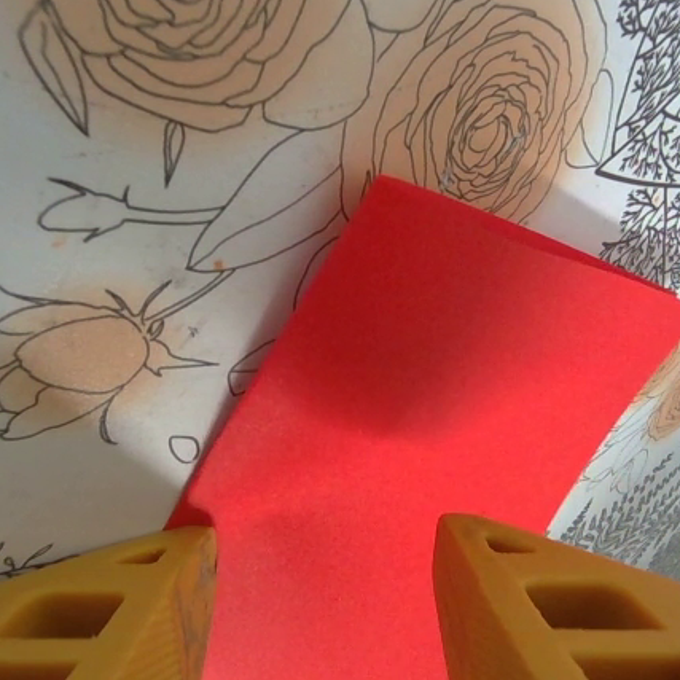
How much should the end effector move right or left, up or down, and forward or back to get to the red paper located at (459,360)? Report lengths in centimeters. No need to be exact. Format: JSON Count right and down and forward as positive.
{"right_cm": 2, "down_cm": -2, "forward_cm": 2}
